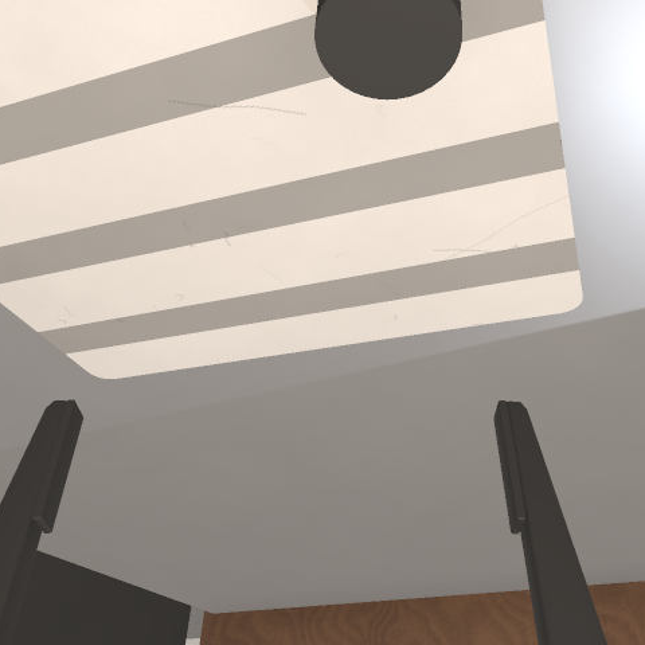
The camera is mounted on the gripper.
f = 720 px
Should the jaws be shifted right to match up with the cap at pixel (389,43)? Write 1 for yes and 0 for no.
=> 1
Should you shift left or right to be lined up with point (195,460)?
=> left
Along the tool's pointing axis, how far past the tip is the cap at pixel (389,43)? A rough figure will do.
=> ~9 cm
